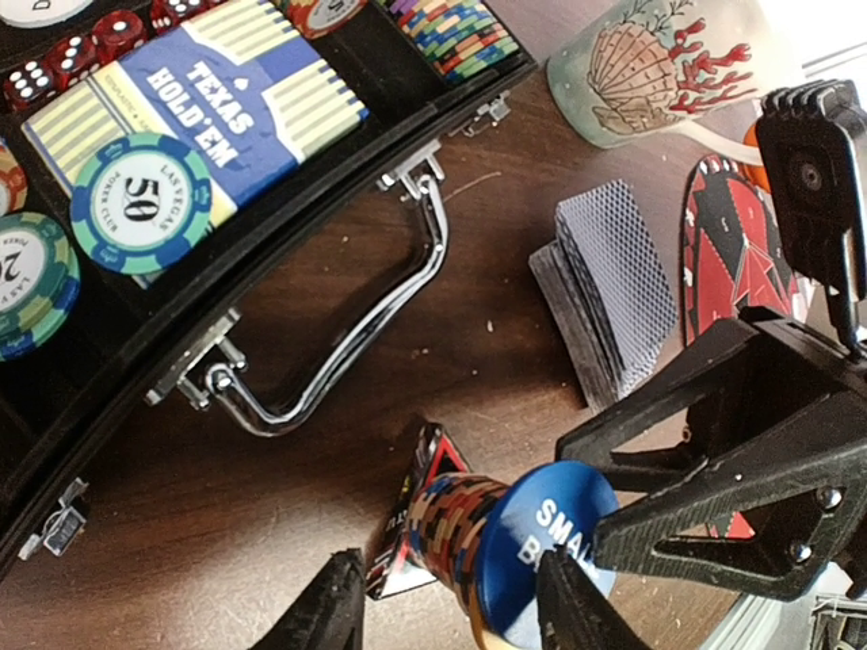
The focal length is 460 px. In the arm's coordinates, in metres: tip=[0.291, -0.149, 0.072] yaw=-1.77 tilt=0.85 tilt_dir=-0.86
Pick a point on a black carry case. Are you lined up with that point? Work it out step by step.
Black carry case: at (71, 392)
Spot straight below the gripper: (450, 571)
Gap right in the picture ≈ -0.087 m
Gap up in the picture ≈ 0.037 m
Picture right, in the arm's axes = (cos(yaw), sin(yaw)) = (cos(-1.77), sin(-1.77)) = (-0.198, -0.980)
Picture up, in the arm's axes = (-sin(yaw), cos(yaw)) = (0.980, -0.198)
Move = gap right × picture right + gap up × picture up = -0.087 × (-0.198, -0.980) + 0.037 × (0.980, -0.198) = (0.053, 0.078) m
New position = tip + move = (0.291, -0.149) + (0.053, 0.078) = (0.344, -0.071) m
Distance to move = √(0.053² + 0.078²) = 0.094 m
Lined up (within 0.02 m)? 0.094 ≥ 0.02, so no
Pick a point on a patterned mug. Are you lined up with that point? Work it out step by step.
Patterned mug: at (657, 64)
Spot straight below the gripper: (450, 571)
Gap right in the picture ≈ 0.121 m
Gap up in the picture ≈ 0.208 m
Picture right, in the arm's axes = (cos(yaw), sin(yaw)) = (cos(-1.77), sin(-1.77)) = (-0.198, -0.980)
Picture up, in the arm's axes = (-sin(yaw), cos(yaw)) = (0.980, -0.198)
Move = gap right × picture right + gap up × picture up = 0.121 × (-0.198, -0.980) + 0.208 × (0.980, -0.198) = (0.180, -0.160) m
New position = tip + move = (0.291, -0.149) + (0.180, -0.160) = (0.471, -0.309) m
Distance to move = √(0.180² + (-0.160)²) = 0.241 m
Lined up (within 0.02 m)? 0.241 ≥ 0.02, so no
